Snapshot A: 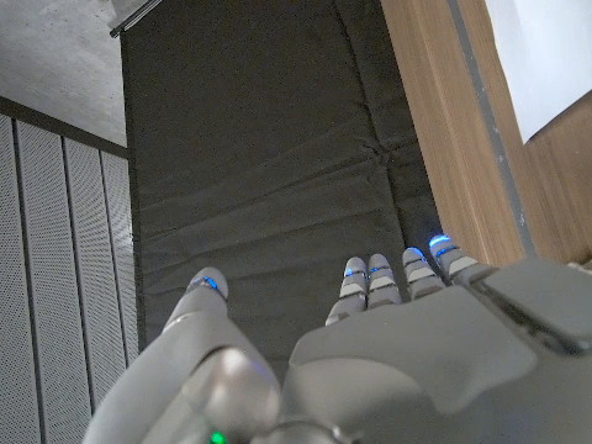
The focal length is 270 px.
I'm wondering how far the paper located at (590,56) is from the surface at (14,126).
I'd say 188 cm.
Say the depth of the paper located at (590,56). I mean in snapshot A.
12 cm.
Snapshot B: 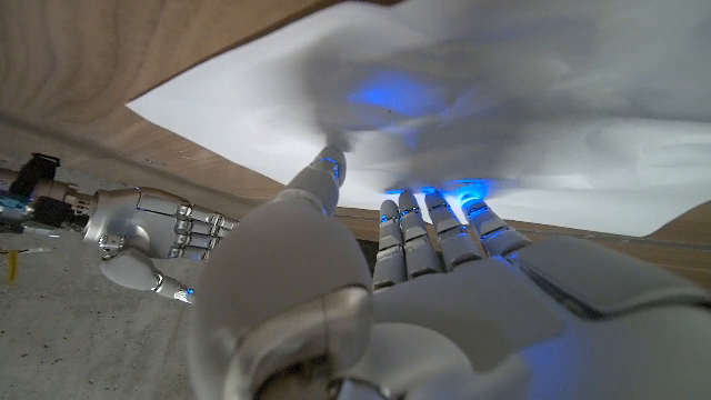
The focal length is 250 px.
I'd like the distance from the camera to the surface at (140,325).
Roughly 71 cm from the viewpoint.
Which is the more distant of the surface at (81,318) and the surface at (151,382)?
The surface at (151,382) sits farther back.
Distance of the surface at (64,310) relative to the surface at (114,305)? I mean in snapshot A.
approx 23 cm
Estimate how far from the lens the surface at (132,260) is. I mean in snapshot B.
Roughly 32 cm from the viewpoint.
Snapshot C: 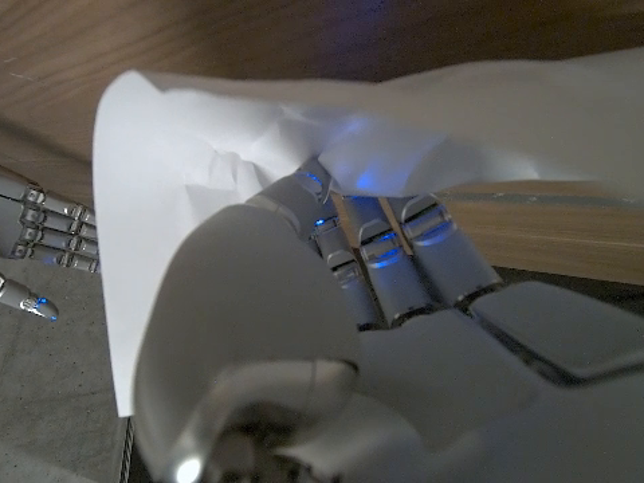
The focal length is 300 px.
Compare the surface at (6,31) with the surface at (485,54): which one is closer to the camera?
Pretty sure it's the surface at (485,54).
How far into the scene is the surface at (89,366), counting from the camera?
Around 80 cm.
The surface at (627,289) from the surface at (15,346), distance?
I get 121 cm.
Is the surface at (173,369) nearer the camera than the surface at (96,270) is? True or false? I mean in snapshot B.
false
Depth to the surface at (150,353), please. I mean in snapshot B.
The camera is 73 cm from the surface at (150,353).
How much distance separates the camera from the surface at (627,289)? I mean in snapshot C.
Depth: 48 cm.
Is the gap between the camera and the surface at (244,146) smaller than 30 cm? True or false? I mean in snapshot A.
false
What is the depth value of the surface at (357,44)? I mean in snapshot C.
It's about 14 cm away.
